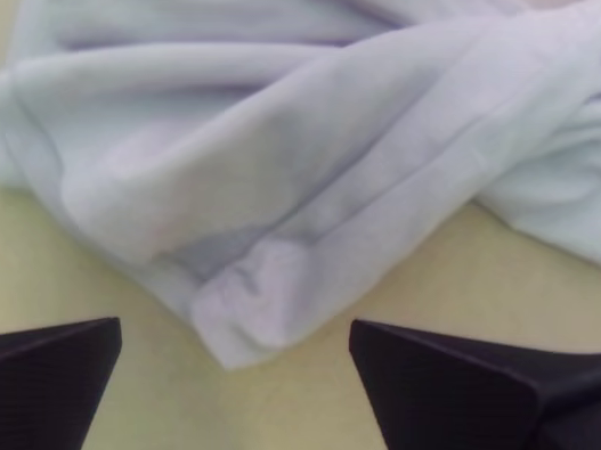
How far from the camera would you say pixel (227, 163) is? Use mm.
about 112 millimetres
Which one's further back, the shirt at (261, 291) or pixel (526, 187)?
pixel (526, 187)
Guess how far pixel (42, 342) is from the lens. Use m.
about 0.062 metres
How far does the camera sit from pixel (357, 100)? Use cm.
about 11.8 centimetres
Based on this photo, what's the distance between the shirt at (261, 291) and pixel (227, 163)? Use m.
about 0.042 metres
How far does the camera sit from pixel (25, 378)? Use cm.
about 5.5 centimetres
